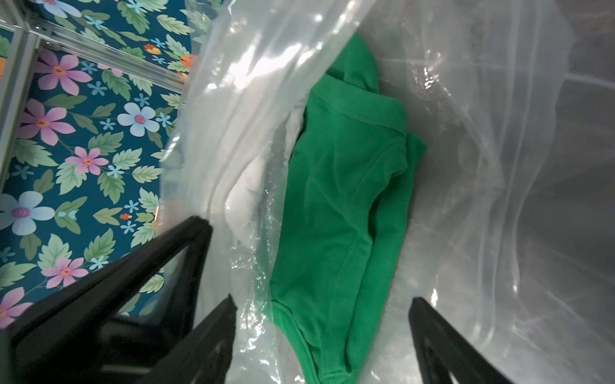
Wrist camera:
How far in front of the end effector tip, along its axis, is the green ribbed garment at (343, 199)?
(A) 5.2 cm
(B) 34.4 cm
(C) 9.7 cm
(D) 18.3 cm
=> C
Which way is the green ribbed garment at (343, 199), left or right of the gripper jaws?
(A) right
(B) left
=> A
